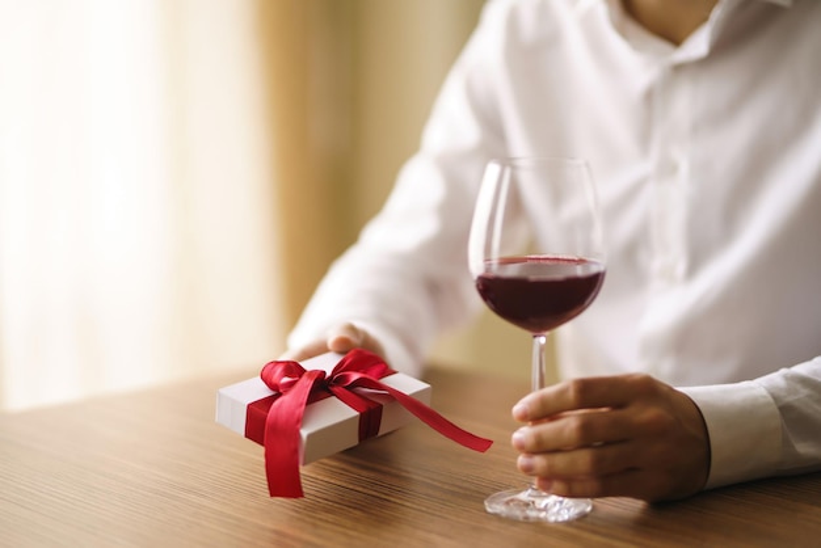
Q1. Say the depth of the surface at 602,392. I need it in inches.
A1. Close to 34.6in.

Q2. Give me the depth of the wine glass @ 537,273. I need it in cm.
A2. The camera is 89.3cm from the wine glass @ 537,273.

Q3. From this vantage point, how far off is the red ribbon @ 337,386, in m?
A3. About 0.945m.

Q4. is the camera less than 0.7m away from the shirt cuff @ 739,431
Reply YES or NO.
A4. NO

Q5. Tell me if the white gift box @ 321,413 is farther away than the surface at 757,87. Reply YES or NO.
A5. NO

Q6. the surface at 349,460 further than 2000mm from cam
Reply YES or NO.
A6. NO

